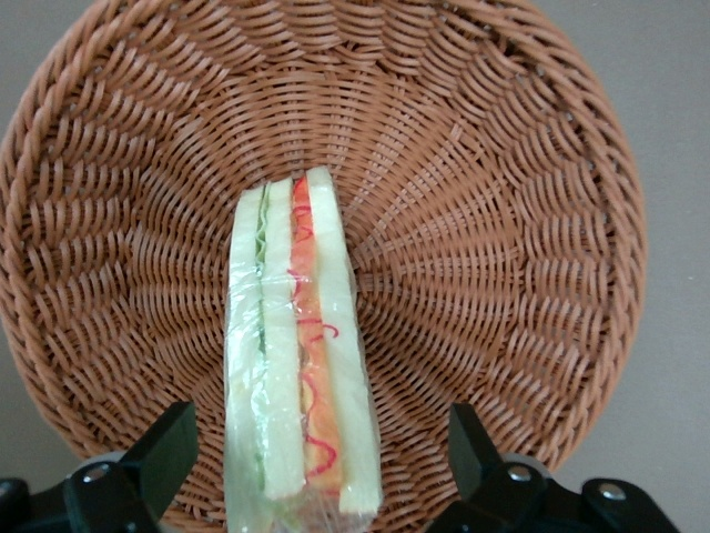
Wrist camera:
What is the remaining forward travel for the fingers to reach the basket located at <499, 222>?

About 76 mm.

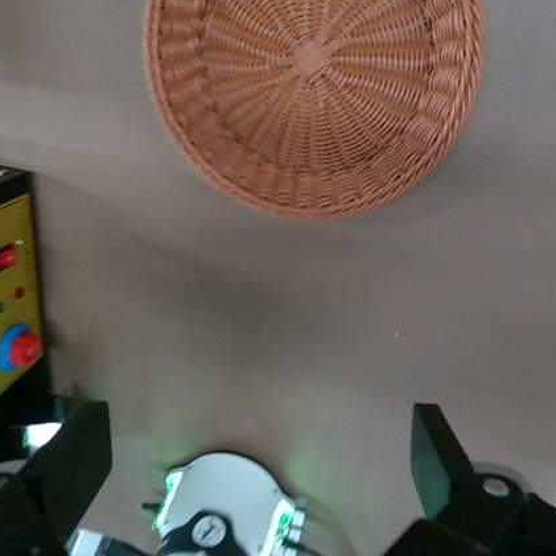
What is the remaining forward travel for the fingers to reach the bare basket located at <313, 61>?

About 347 mm.

